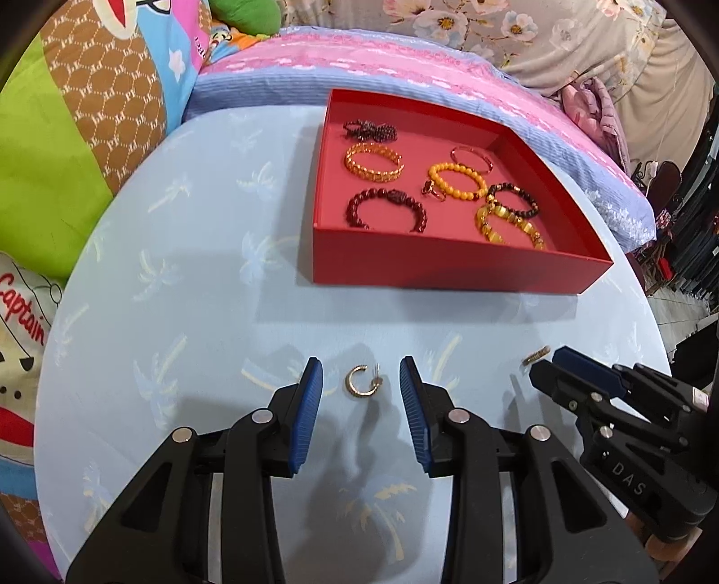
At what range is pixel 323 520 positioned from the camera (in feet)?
0.325

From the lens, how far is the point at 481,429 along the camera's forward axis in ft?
0.224

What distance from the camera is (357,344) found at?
0.501 feet

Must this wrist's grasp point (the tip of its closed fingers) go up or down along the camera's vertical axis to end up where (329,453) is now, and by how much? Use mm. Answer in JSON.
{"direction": "down", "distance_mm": 45}

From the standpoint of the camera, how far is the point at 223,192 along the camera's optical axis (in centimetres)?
20.4

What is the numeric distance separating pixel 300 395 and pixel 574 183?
54.1 cm

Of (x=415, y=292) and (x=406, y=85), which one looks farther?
(x=406, y=85)

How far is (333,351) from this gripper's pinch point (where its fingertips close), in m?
0.023

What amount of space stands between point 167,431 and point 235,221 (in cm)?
15.1

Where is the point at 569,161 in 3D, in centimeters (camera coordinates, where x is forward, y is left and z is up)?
(40.6, -44.0, 27.3)

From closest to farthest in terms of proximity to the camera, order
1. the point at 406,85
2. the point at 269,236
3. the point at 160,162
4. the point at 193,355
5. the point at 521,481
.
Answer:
the point at 521,481, the point at 193,355, the point at 269,236, the point at 160,162, the point at 406,85

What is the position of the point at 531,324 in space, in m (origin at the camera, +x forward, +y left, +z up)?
(0.177, -0.129, -0.025)

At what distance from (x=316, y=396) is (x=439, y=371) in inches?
3.03

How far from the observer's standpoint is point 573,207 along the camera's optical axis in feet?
0.661

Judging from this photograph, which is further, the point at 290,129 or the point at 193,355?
the point at 290,129

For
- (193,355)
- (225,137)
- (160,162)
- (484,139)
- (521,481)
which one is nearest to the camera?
(521,481)

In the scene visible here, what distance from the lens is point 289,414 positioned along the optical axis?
0.264 ft

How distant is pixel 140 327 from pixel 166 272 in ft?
0.142

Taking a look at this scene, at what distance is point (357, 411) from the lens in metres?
0.133

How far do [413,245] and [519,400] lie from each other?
11.9 centimetres

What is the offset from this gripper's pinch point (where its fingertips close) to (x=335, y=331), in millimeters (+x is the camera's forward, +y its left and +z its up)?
(25, 14, 12)

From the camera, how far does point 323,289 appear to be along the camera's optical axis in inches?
6.63

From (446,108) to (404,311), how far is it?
0.891 ft

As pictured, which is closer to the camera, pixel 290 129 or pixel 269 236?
pixel 269 236

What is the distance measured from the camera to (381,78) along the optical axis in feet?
1.149

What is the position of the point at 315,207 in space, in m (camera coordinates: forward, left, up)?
(0.133, 0.022, 0.042)

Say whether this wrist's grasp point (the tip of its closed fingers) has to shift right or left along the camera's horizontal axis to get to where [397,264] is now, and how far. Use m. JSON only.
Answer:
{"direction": "right", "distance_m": 0.021}
